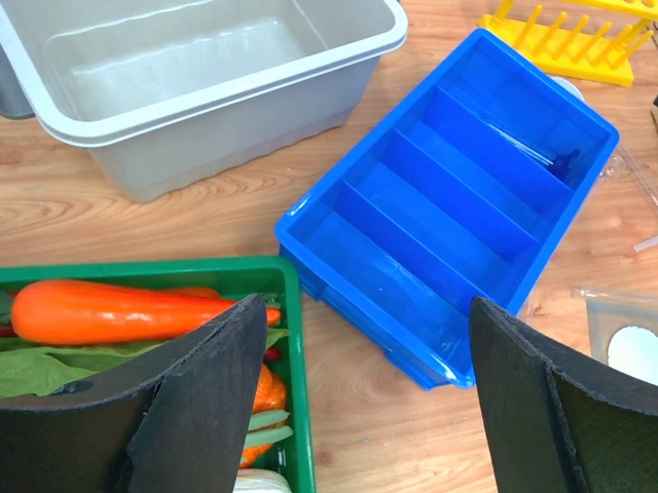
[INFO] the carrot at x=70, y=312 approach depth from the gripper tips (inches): 2.8
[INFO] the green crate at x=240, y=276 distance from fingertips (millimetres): 241
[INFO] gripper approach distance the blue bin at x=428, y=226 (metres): 0.237
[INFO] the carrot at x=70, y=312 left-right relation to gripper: left
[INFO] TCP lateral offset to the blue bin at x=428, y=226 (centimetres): 6.1 to the right
